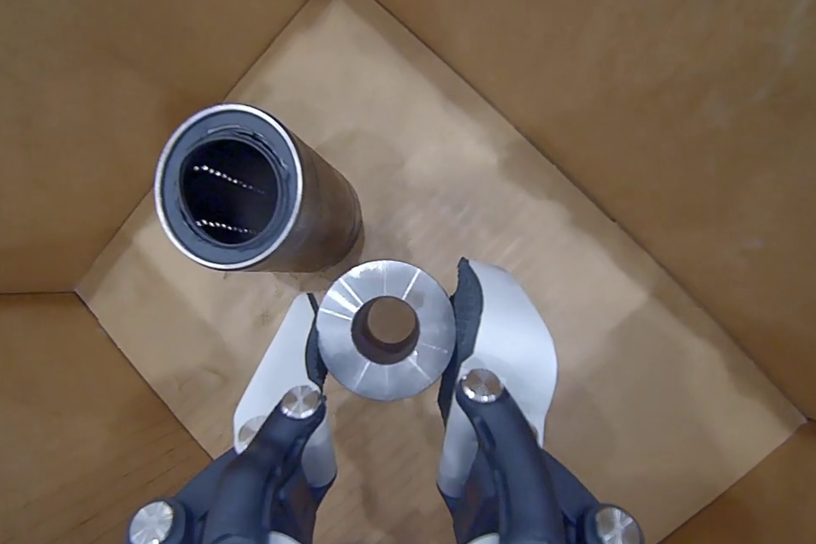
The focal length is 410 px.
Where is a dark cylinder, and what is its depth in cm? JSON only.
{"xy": [245, 196], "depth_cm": 14.2}
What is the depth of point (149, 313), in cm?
20.7
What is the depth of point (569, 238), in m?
0.170
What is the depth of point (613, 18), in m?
0.082
